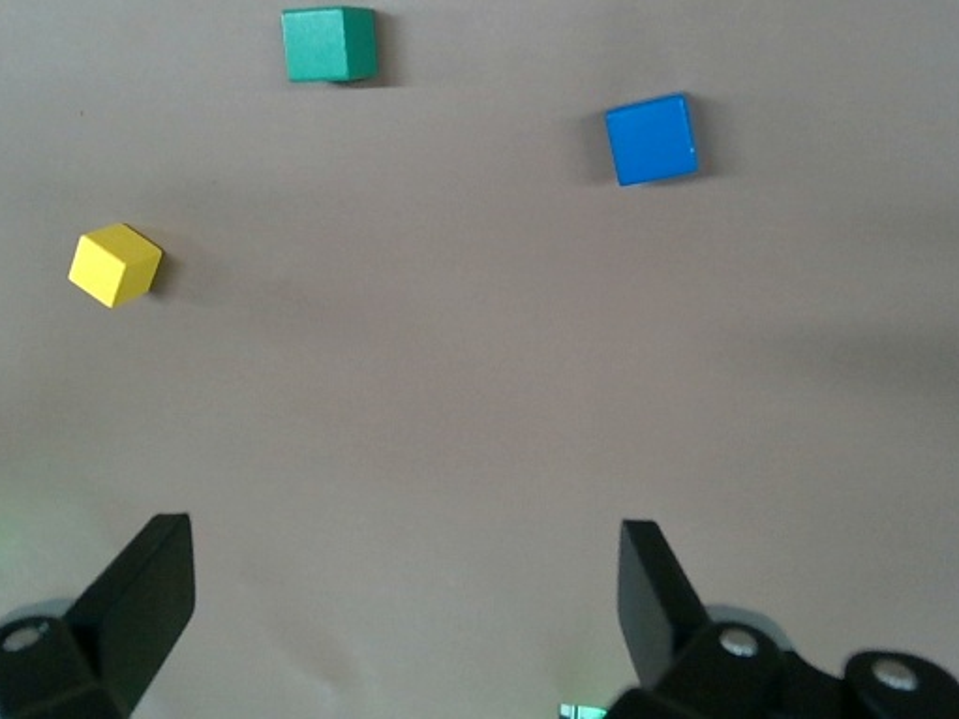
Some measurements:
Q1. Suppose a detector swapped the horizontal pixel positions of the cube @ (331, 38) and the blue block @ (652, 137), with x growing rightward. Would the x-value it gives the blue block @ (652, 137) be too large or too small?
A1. Too small

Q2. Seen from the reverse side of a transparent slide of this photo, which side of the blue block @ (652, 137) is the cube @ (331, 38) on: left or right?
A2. Right

